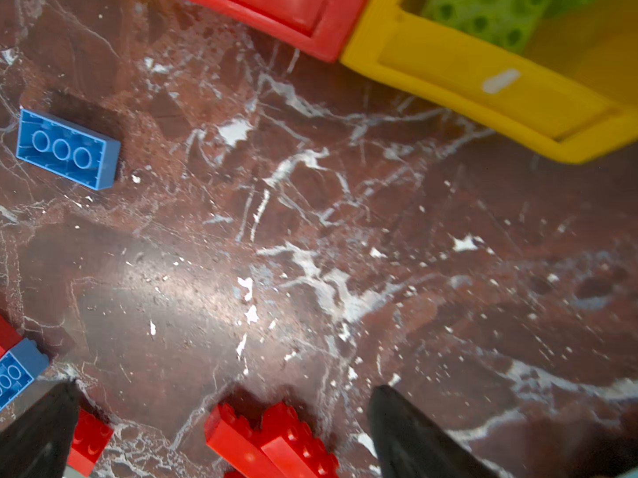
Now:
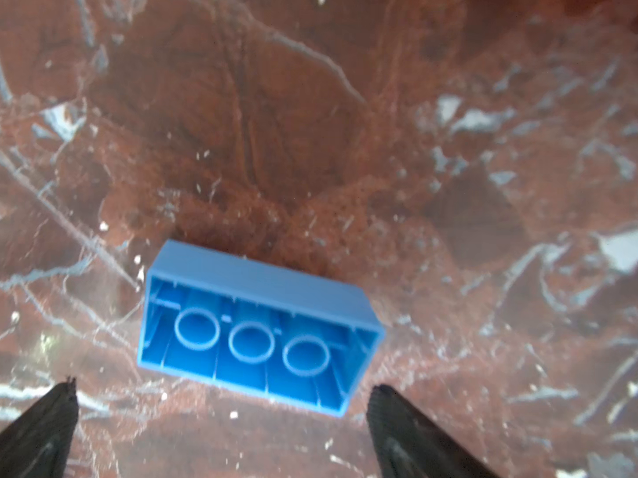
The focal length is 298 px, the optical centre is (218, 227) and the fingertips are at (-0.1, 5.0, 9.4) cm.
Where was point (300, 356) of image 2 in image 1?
[81, 159]
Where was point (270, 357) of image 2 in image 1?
[68, 158]
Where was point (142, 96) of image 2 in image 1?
[39, 48]
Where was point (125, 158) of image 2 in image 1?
[31, 74]
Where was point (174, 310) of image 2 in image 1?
[32, 131]
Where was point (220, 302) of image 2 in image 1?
[52, 130]
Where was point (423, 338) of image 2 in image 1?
[158, 179]
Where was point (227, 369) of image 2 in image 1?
[53, 163]
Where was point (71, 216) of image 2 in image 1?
[8, 101]
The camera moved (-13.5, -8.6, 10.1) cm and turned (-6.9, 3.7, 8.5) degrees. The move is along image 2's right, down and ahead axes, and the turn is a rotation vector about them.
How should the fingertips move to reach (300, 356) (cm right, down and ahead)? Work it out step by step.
Same point in image 1: (81, 159)
Lens distortion: small
Without the rotation = (81, 159) rotated by (6.9, -3.7, -8.5) degrees = (40, 141)
Shift in x = 40 - 300 = -260 px
Pixels from centre = 40 - 218 = -178 px
Depth = (focal length * move right - pixels from centre * move ahead) / shift = (298 * (-13.5) - (-178) * 10.1) / (-260) = (-4023 - (-1797.8)) / (-260) = -2225.2 / (-260) = 8.6 cm
Right of the camera: about 2.4 cm
Down from the camera: about 3.5 cm
From the fingertips = (right, down, depth) - fingertips = (2.4, 3.5, 8.6) - (-0.1, 5.0, 9.4) = (2.5, -1.5, -0.8) cm
If I closed now, would that point be between the fingertips? no
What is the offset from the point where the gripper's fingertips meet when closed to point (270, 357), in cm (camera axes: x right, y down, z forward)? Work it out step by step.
Same point in image 1: (68, 158)
Lens distortion: small
Without the rotation = (68, 158) rotated by (6.9, -3.7, -8.5) degrees = (26, 142)
Shift in x = 26 - 270 = -244 px
Pixels from centre = 26 - 218 = -192 px
Depth = (focal length * move right - pixels from centre * move ahead) / shift = (298 * (-13.5) - (-192) * 10.1) / (-244) = (-4023 - (-1939.2)) / (-244) = -2083.8 / (-244) = 8.5 cm
Right of the camera: about 1.5 cm
Down from the camera: about 3.5 cm
From the fingertips = (right, down, depth) - fingertips = (1.5, 3.5, 8.5) - (-0.1, 5.0, 9.4) = (1.6, -1.5, -0.9) cm
If I closed now, would that point be between the fingertips? no
